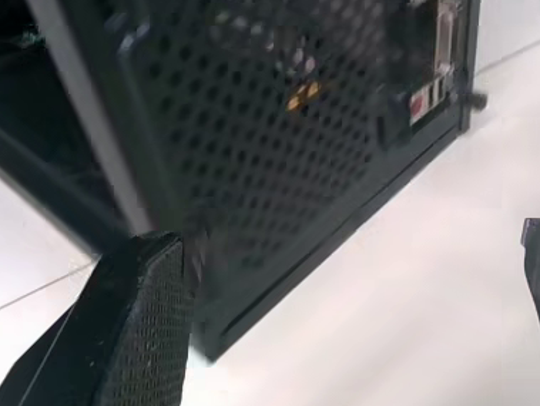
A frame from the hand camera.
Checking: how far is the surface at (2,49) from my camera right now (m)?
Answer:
It's roughly 0.413 m from the lens.
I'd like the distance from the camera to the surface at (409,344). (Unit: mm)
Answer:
Around 213 mm.
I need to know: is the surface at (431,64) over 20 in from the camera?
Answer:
No
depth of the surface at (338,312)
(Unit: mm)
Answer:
Looks like 230 mm.
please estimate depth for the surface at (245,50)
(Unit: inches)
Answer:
6.6 in from the camera.
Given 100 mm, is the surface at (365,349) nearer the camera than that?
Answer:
No
